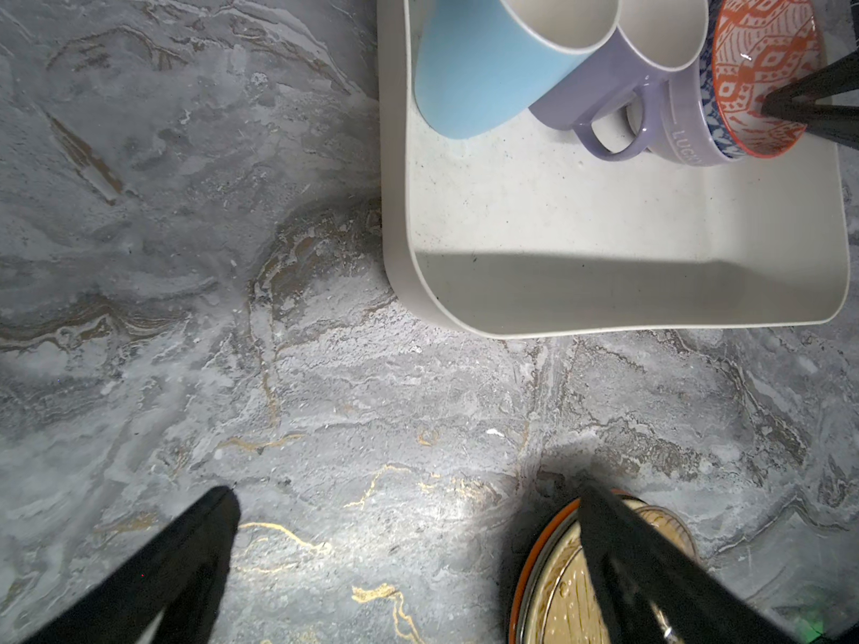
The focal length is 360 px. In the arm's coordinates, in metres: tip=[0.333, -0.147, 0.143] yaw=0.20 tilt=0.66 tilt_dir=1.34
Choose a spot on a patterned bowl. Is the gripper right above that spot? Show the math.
Patterned bowl: at (760, 52)
Going straight down, the gripper lands at: (338, 419)
Offset right in the picture ≈ 0.300 m
Offset up in the picture ≈ 0.248 m
Picture right, in the arm's axes = (cos(yaw), sin(yaw)) = (cos(0.20), sin(0.20)) = (0.980, 0.199)
Picture up, in the arm's axes = (-sin(yaw), cos(yaw)) = (-0.199, 0.980)
Move = offset right × picture right + offset up × picture up = 0.300 × (0.980, 0.199) + 0.248 × (-0.199, 0.980) = (0.245, 0.303) m
Goal = tip + move = (0.333, -0.147) + (0.245, 0.303) = (0.578, 0.156) m
Length of the move = √(0.245² + 0.303²) = 0.390 m
Lined up (within 0.02 m)? 0.390 ≥ 0.02, so no
